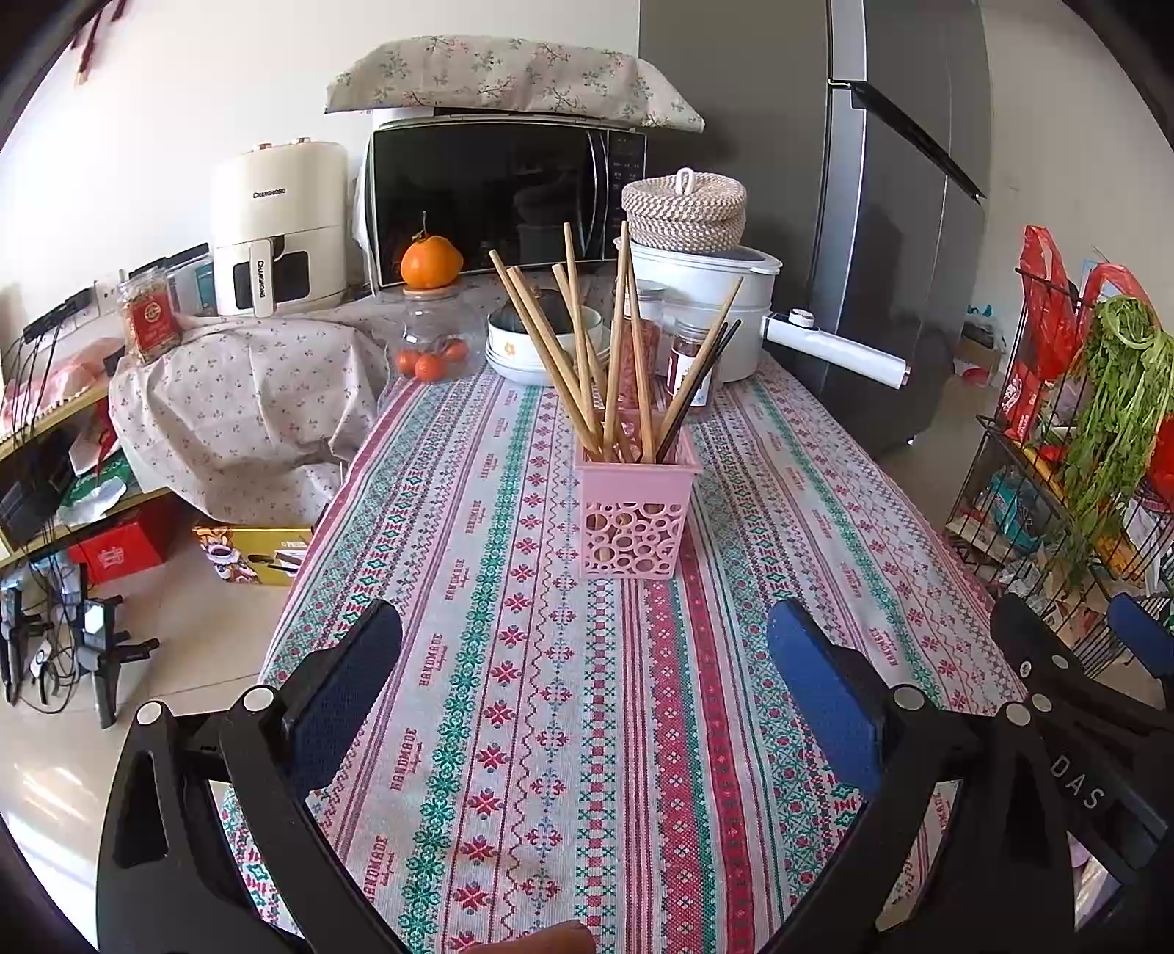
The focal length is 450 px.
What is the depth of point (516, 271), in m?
0.287
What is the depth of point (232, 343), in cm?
50.9
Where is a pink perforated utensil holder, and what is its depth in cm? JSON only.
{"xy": [633, 508], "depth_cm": 28.6}
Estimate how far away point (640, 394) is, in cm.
29.0
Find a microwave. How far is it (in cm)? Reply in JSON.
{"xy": [483, 180], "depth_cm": 55.3}
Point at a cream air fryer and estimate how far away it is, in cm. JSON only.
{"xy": [279, 200], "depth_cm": 45.5}
